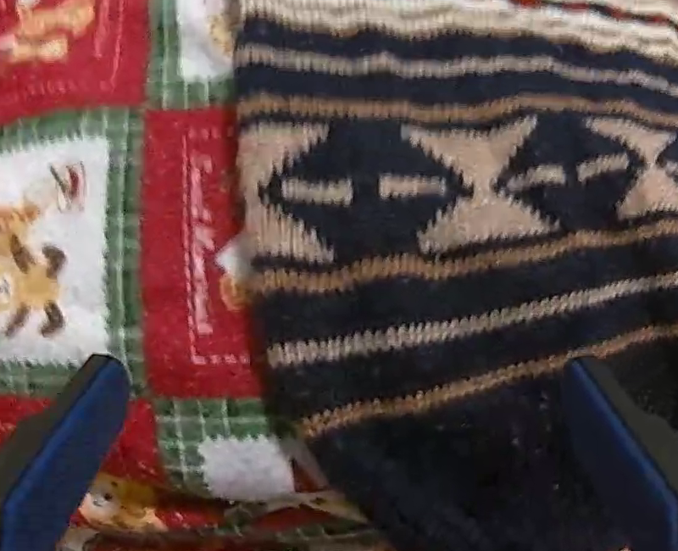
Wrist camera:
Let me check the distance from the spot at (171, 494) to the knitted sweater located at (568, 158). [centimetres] 15.8 cm
